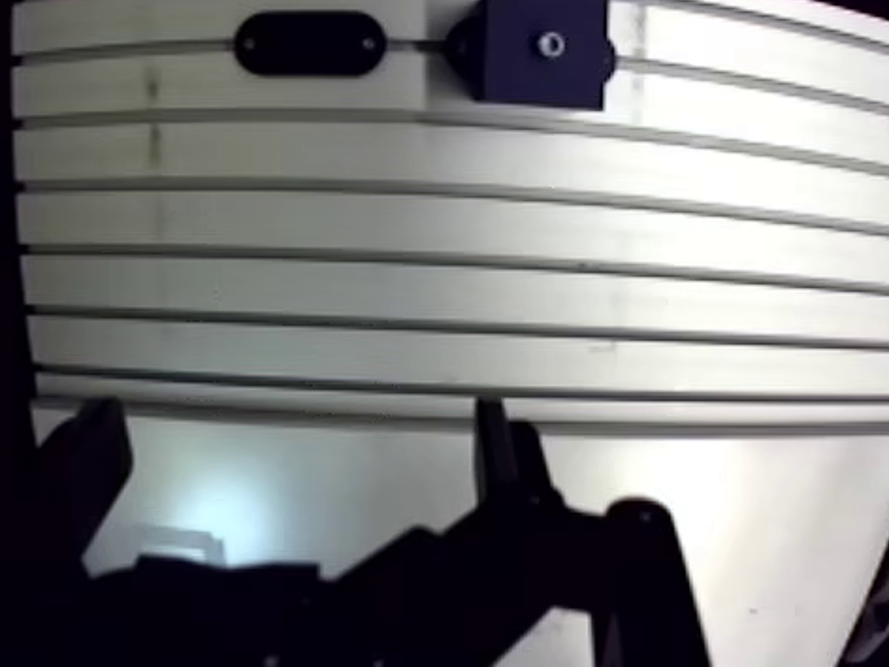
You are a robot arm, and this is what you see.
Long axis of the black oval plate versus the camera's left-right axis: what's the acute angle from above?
approximately 3 deg
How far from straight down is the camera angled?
approximately 17 deg
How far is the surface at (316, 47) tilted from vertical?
approximately 87 deg
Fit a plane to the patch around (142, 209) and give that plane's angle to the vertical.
approximately 90 deg
